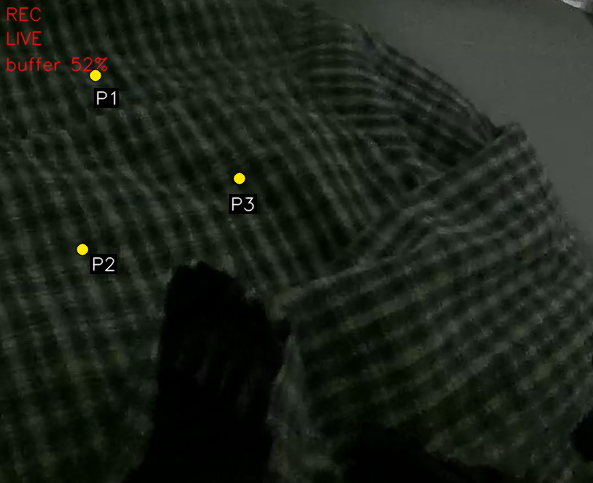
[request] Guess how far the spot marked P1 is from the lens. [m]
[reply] The spot marked P1 sits about 0.250m away.
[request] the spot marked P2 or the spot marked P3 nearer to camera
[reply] Pretty sure it's the spot marked P2.
